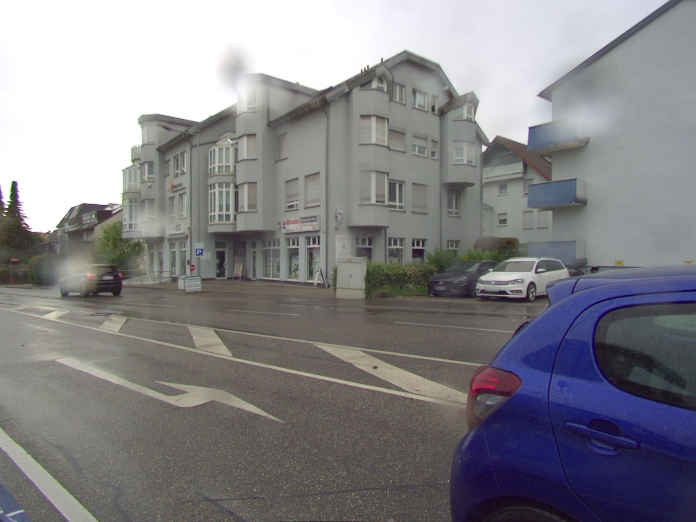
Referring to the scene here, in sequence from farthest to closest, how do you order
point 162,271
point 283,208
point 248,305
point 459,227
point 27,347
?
point 162,271, point 459,227, point 283,208, point 248,305, point 27,347

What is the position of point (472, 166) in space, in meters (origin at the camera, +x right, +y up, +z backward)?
(7.81, 5.77, -27.81)

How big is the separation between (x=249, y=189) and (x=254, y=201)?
78cm

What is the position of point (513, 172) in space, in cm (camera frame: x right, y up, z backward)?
(1448, 759, -3896)

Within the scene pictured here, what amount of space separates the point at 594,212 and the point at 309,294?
13143mm

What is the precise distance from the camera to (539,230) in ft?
124

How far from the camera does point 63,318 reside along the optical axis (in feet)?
39.7

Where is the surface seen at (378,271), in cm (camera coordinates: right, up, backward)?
(116, -40, -1697)

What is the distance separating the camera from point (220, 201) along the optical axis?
2702 centimetres

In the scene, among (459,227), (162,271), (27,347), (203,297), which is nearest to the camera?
(27,347)

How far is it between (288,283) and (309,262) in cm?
194

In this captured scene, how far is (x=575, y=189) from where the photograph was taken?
63.5ft

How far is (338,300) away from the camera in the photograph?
16487mm

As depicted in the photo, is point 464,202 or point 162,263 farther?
point 162,263

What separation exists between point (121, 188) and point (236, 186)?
1297cm

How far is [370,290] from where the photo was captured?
16.7m

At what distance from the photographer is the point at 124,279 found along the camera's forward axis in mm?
21089

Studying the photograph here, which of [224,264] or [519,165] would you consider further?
[519,165]

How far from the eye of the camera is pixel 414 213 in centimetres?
2620

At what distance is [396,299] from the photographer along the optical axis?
16.6m

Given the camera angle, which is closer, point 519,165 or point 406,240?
point 406,240

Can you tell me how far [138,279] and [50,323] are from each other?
26.0m

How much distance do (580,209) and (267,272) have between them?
61.6ft
